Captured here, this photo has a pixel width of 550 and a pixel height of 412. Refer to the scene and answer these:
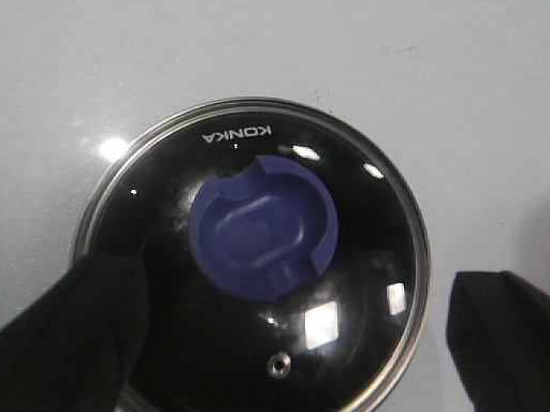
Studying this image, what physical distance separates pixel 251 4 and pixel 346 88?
104mm

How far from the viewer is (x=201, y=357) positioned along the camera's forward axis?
0.24 m

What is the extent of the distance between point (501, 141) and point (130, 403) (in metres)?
0.31

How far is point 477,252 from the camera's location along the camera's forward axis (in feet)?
1.18

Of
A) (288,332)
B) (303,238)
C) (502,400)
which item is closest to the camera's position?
(502,400)

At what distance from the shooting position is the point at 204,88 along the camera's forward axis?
15.27 inches

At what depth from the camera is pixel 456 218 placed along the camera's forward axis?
36.7 cm

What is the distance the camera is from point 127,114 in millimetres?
377

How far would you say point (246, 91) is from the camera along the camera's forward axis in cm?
38.9

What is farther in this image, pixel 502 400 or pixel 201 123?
pixel 201 123

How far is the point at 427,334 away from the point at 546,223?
121 mm

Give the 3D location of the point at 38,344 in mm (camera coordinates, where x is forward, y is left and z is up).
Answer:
(87, 37, -22)

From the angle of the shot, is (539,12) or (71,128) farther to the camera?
(539,12)

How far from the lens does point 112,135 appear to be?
0.37 metres

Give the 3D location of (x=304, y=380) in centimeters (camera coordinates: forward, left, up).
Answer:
(24.0, -1.3, -7.8)

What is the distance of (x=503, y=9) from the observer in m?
0.43

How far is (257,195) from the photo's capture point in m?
0.22

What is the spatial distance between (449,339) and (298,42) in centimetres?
33.6

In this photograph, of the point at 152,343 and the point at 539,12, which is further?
the point at 539,12

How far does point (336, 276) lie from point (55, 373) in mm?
181

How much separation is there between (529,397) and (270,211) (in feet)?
0.48

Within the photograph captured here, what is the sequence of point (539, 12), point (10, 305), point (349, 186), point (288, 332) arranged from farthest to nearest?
point (539, 12) → point (10, 305) → point (349, 186) → point (288, 332)

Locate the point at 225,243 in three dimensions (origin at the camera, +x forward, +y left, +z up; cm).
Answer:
(21.0, 2.0, -1.5)
